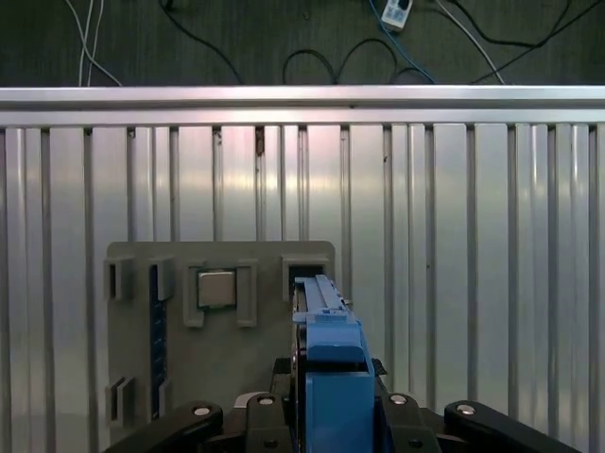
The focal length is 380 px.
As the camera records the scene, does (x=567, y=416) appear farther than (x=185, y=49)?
No

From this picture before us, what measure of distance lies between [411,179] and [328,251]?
0.105 meters

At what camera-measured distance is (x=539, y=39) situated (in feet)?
4.010

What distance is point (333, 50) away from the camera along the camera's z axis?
1195 millimetres

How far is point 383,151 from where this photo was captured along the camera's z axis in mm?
355

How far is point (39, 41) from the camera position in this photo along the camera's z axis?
1.178 m

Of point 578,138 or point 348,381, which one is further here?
point 578,138

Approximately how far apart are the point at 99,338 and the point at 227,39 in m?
1.097

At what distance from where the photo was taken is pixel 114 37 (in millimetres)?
1177

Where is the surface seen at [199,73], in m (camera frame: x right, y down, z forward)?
(-0.318, -0.500, 1.181)

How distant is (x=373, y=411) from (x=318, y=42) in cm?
126.2

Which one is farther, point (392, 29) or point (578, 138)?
point (392, 29)

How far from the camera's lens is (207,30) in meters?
1.181

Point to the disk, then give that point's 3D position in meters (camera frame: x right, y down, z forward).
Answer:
(330, 359), at (0.010, 0.041, 0.120)

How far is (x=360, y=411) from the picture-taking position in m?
0.115

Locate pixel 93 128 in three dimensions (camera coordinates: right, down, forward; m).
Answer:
(-0.194, -0.096, 0.349)

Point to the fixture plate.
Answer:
(217,377)

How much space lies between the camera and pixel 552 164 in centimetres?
36.2

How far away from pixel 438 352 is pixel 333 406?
0.277 metres
